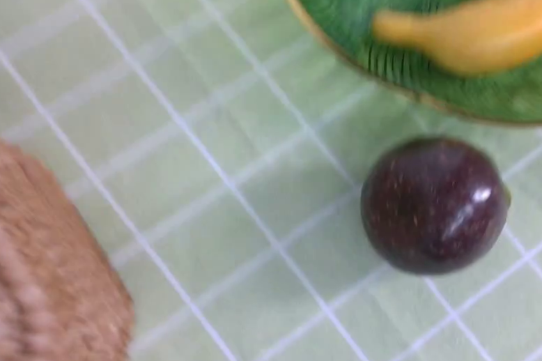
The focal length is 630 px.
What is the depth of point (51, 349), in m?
0.164
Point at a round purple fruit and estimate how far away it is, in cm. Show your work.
Location: (433, 202)
Endpoints: (368, 239), (498, 172)
Span in pixels = √((498 - 368)² + (239 - 172)²) = 146 px
True span ≈ 6.1 cm
Distance from the camera = focal length × true span / span in pixels = 630 × 6.1 / 146 = 26.3 cm
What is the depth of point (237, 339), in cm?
29.1
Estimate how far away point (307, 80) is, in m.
0.320
